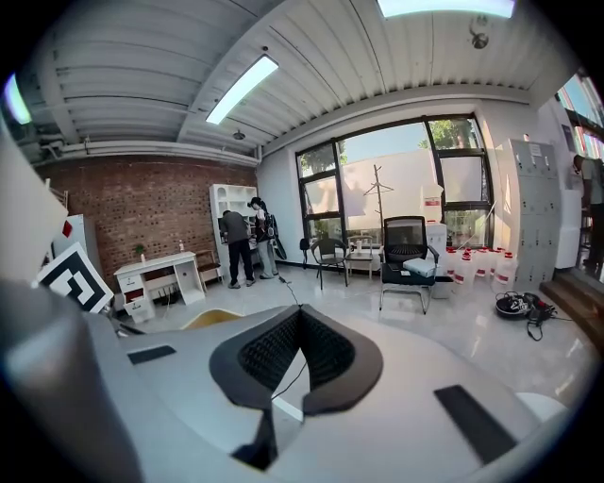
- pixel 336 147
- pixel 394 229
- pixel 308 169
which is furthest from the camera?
pixel 308 169

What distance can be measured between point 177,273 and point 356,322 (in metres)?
2.56

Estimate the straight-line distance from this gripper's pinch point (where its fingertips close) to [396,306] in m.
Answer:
1.68

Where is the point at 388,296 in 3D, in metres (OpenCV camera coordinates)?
(0.993, 0.677, 1.503)

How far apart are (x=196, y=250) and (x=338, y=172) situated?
2.97 metres

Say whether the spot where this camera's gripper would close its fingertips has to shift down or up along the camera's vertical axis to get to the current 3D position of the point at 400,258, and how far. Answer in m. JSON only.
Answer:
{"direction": "down", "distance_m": 0.138}

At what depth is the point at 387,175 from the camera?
2003mm

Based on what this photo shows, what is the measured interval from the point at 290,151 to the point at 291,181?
0.67 metres

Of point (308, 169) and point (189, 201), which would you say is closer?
point (189, 201)

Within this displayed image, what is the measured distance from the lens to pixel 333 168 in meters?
2.49

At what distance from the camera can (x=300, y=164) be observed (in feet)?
9.38

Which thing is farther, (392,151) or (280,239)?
(280,239)

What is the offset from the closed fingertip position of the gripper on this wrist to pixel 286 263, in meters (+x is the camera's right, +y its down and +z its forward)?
(-0.430, 0.477, 3.081)

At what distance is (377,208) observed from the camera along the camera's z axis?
2.19m

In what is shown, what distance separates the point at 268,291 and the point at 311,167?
2474 mm

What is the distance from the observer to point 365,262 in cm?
217.3

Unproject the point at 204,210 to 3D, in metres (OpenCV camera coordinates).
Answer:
(-1.918, -0.562, 2.332)

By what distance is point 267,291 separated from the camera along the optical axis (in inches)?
79.46

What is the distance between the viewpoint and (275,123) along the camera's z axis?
2065 millimetres

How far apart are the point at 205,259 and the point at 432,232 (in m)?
3.53

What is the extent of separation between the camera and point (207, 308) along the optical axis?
1567 mm

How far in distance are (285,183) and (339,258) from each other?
187.7cm

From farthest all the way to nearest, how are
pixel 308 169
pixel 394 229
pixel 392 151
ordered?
pixel 308 169 > pixel 392 151 > pixel 394 229

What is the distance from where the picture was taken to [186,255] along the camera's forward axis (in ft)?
5.77

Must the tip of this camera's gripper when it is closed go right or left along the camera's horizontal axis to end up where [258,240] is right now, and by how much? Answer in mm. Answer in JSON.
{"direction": "left", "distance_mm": 824}

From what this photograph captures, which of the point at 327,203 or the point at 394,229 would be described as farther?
the point at 327,203

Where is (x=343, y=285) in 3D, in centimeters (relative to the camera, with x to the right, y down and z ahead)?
(54.3, 65.3, 197.4)
